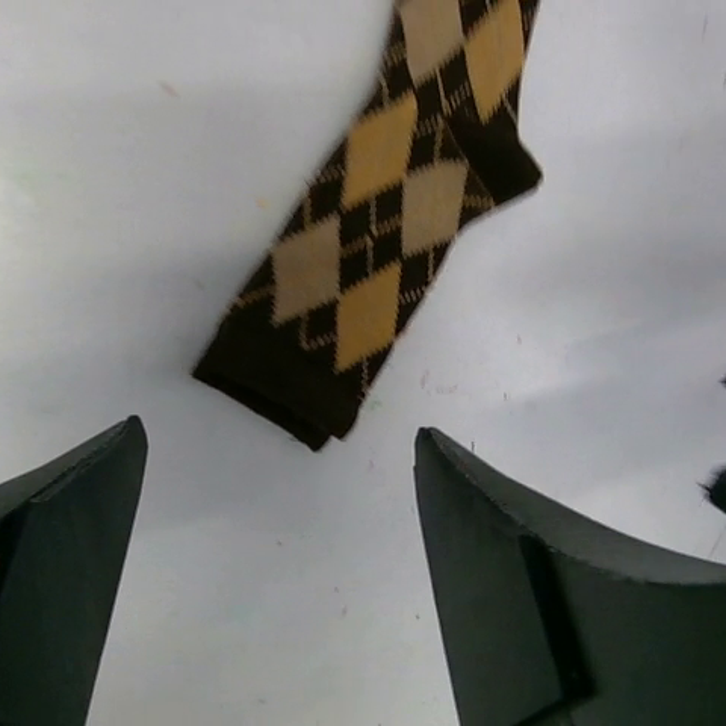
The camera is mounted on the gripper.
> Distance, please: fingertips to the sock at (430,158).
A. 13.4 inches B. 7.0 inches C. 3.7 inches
B
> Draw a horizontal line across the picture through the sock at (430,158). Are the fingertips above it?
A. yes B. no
B
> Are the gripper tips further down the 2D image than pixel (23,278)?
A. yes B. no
A
